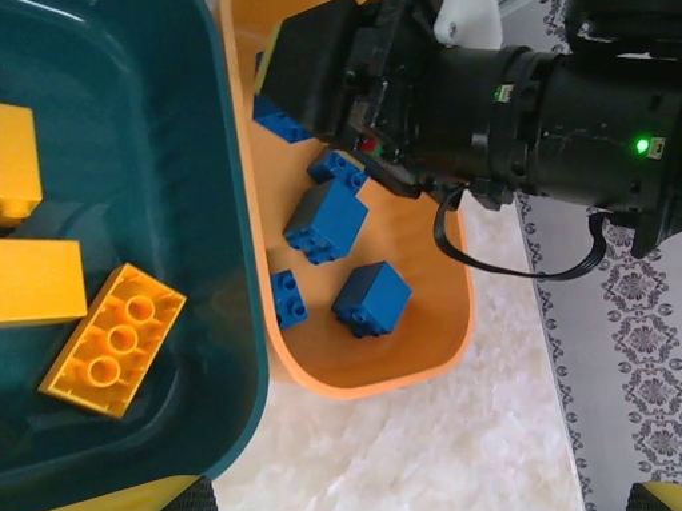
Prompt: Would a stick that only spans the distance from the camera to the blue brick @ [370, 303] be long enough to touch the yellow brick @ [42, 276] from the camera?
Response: Yes.

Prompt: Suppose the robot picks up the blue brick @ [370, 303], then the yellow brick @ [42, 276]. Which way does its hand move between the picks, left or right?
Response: Left.

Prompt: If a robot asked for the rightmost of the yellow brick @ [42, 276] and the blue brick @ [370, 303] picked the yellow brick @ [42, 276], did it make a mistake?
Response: Yes.

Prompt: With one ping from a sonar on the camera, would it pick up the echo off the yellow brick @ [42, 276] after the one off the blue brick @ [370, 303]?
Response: No.

